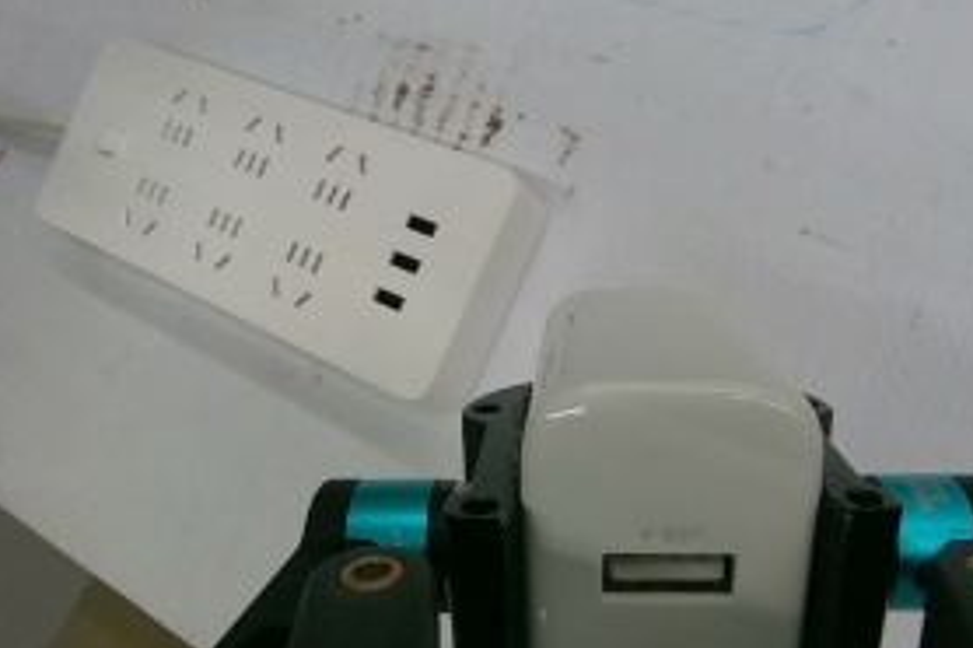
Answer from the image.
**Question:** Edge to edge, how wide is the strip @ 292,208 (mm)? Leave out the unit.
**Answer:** 89

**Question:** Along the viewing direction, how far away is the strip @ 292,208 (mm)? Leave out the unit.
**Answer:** 283

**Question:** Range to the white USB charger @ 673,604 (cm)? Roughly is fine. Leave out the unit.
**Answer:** 8

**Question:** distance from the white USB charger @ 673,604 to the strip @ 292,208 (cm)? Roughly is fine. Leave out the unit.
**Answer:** 25

